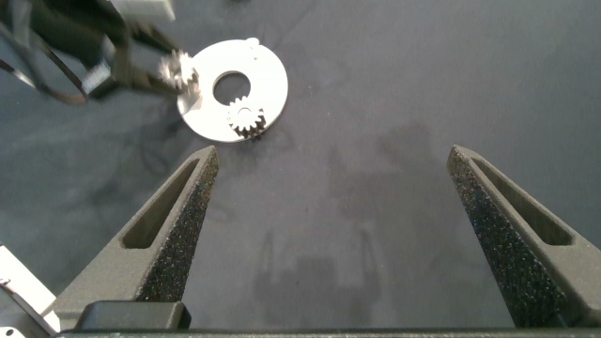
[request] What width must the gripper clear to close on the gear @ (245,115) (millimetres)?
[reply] roughly 47 millimetres
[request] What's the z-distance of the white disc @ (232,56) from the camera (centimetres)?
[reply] Approximately 39.4 centimetres.
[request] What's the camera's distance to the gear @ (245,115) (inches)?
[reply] That's 13.9 inches.
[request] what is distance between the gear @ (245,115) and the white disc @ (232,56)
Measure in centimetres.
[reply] roughly 9.7 centimetres
